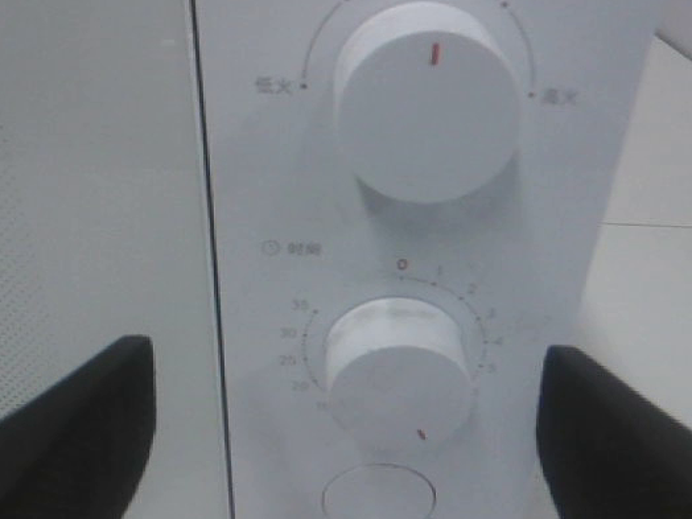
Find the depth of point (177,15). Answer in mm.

That's 128 mm.

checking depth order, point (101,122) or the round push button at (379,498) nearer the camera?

I'd say point (101,122).

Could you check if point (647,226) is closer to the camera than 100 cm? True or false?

True

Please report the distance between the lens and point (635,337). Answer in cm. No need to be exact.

The depth is 35 cm.

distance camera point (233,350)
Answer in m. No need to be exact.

Somewhere near 0.18 m.

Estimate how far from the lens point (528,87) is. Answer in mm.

The depth is 137 mm.

